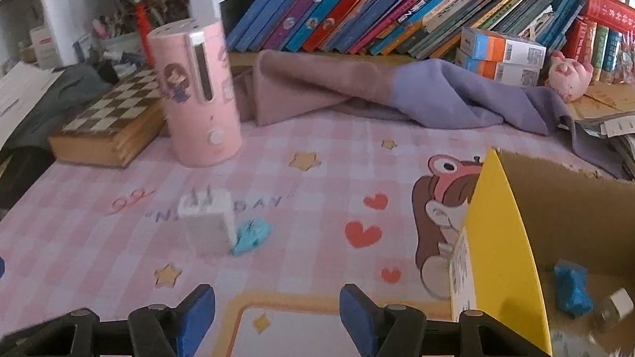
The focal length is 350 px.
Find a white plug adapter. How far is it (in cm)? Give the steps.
Pixel: (208, 224)
Opposite edges: (184, 226), (235, 218)
Apparent size = sqrt((235 - 184)^2 + (226 - 218)^2) = 52 px
Actual size: about 4.4 cm
Distance = focal length * actual size / apparent size = 350 * 4.4 / 52 = 29.6 cm
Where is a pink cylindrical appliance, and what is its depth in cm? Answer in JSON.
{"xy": [198, 93], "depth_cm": 34.9}
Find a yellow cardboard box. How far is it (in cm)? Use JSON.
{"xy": [503, 234], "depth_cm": 17.0}
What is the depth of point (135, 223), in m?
0.353
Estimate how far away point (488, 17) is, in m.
0.444
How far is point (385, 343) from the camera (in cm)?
7.3
